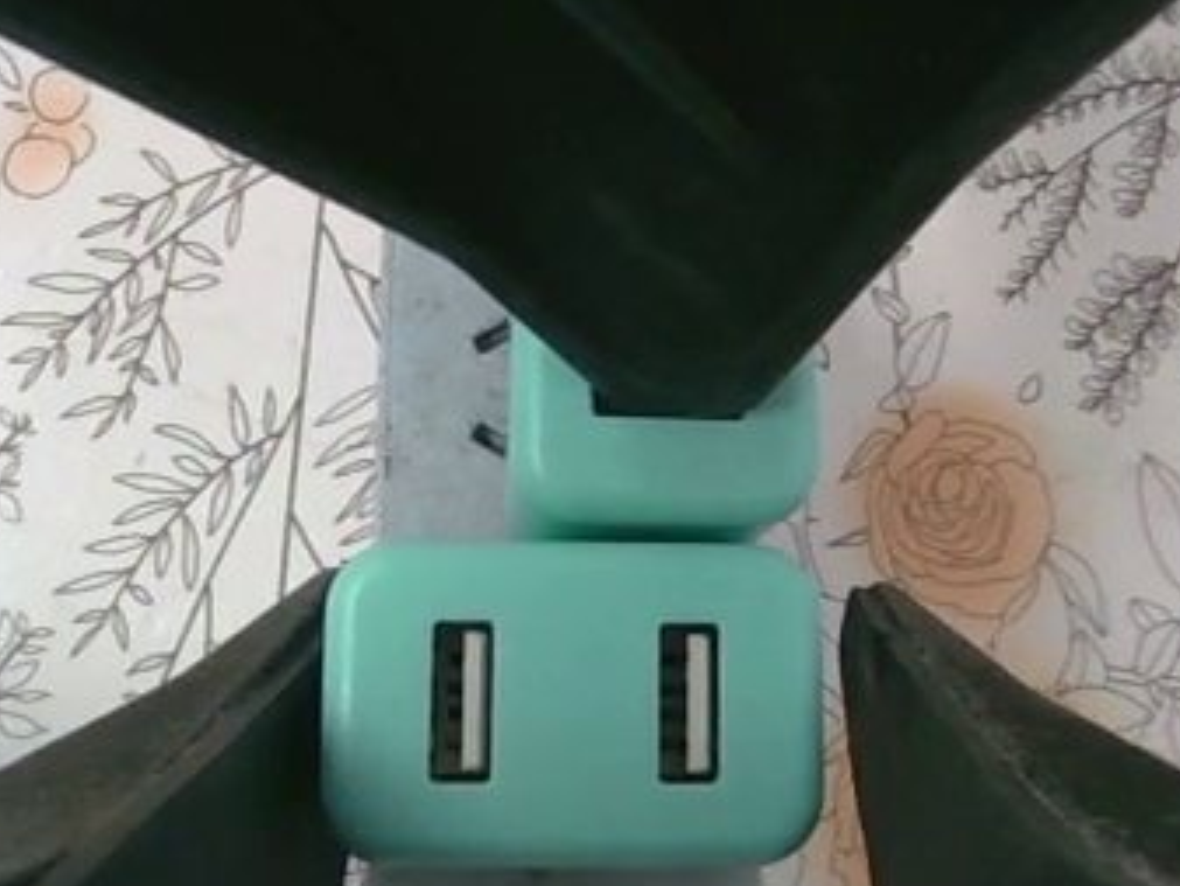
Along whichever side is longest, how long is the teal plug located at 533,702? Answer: 3.9 centimeters
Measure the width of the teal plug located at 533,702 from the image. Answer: 2.5 centimeters
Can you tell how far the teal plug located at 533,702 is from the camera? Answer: 10.8 centimeters
